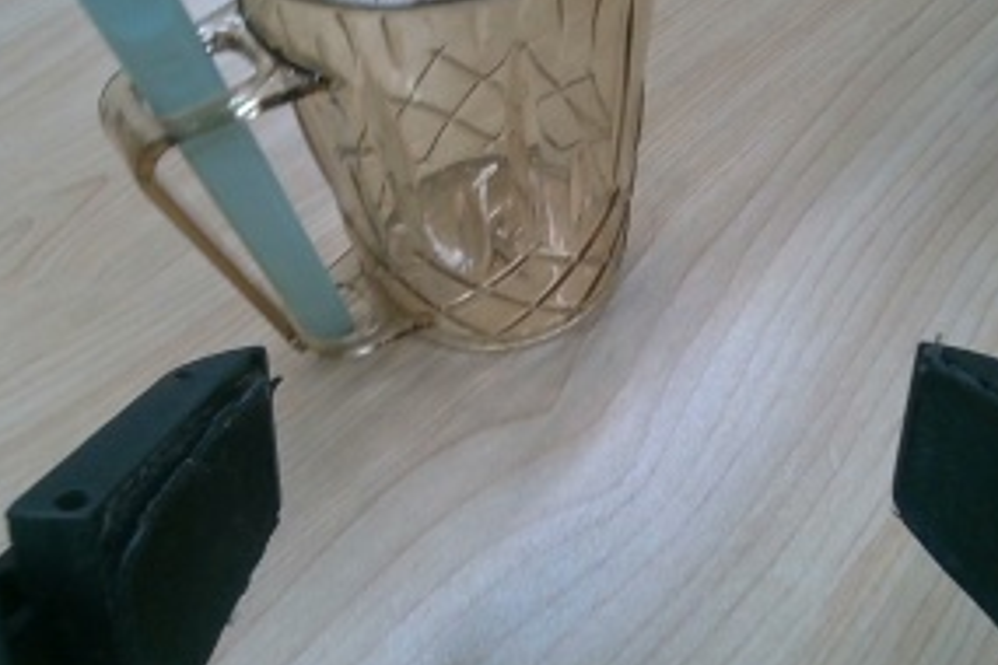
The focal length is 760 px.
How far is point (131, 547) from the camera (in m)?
0.065
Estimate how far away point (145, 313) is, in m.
0.210
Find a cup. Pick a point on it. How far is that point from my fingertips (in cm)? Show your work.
Where the fingertips would meet: pixel (573, 383), depth ≈ 11.2 cm
Cup: pixel (446, 33), depth ≈ 11.0 cm
Ahead = object depth - fingertip depth = 11.0 - 11.2 = -0.2 cm
Right of the fingertips ≈ -1.9 cm
Down from the fingertips ≈ -5.1 cm
Distance = √(ahead² + right² + down²) = √((-0.2)² + (-1.9)² + (-5.1)²) = 5.4 cm
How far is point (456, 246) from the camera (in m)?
0.158
